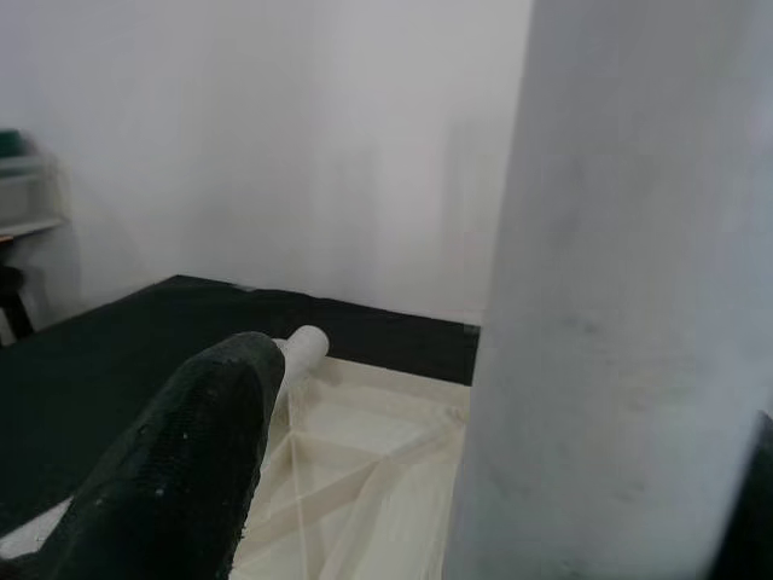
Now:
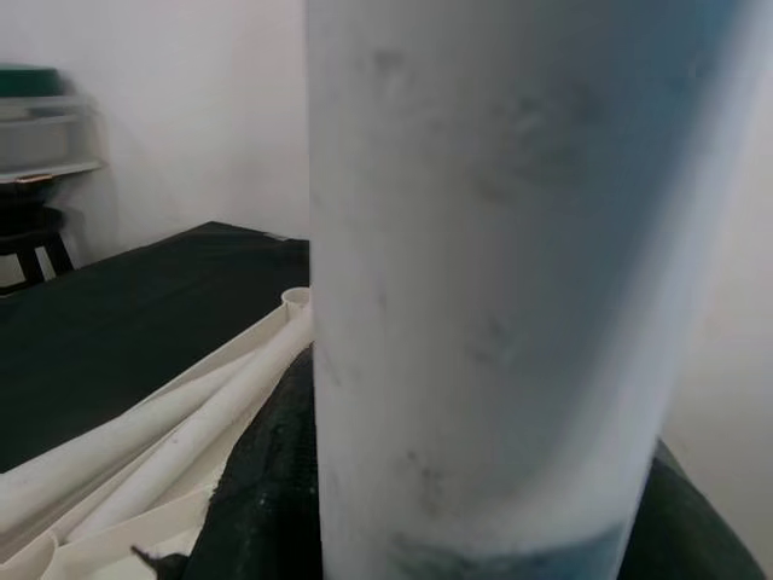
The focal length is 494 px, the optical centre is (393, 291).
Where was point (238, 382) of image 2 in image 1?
hidden
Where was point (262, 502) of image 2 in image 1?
moved
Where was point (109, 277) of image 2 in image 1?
[72, 337]
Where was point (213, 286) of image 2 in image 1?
[181, 342]
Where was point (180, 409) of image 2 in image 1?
hidden
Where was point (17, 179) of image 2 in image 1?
out of view
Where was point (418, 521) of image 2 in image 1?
out of view
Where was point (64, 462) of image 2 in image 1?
[27, 541]
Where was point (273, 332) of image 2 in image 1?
hidden
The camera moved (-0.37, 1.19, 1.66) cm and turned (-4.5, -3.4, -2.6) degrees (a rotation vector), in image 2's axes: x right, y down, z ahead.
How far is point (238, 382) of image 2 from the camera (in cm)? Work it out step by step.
Same point in image 1: hidden, so can't triangulate
Depth by eye ~ 46.6 cm
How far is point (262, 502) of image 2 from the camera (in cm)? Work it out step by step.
Same point in image 1: it moved, so can't triangulate
Depth by eye ~ 6.5 cm
